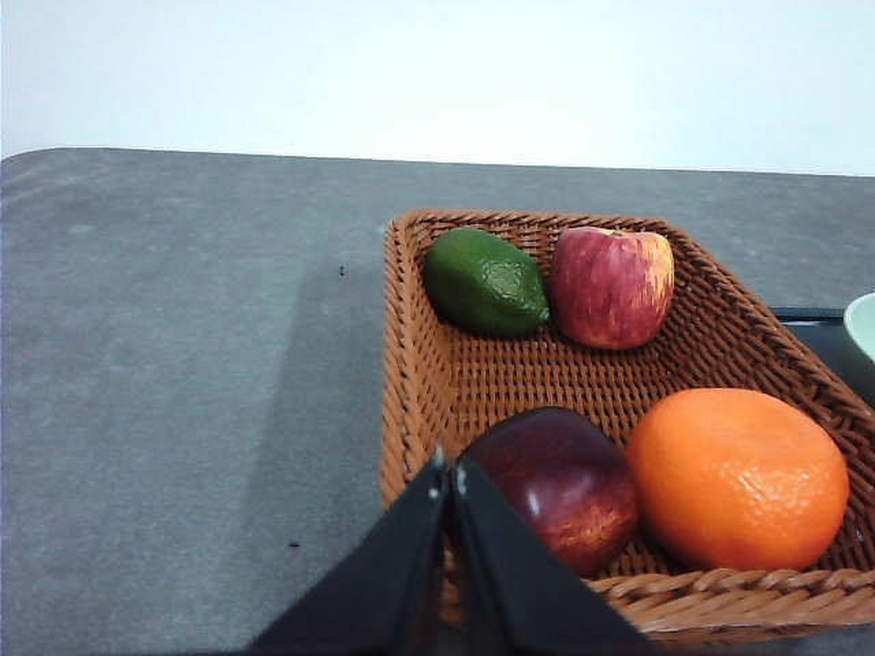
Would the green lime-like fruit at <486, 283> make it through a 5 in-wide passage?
yep
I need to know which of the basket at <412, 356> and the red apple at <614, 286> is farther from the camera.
the red apple
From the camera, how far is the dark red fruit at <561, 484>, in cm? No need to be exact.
20 cm
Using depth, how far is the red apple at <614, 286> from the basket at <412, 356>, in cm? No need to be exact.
13 cm
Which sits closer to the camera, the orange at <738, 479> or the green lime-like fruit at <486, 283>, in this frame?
the orange
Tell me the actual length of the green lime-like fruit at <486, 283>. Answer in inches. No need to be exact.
3 in
